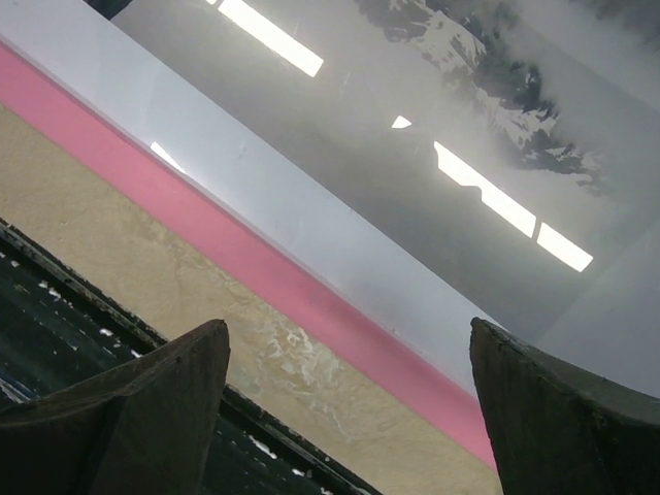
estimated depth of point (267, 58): 183 millimetres
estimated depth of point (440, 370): 199 millimetres
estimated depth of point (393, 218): 189 millimetres
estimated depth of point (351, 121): 184 millimetres
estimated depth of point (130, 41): 190 millimetres
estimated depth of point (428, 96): 177 millimetres
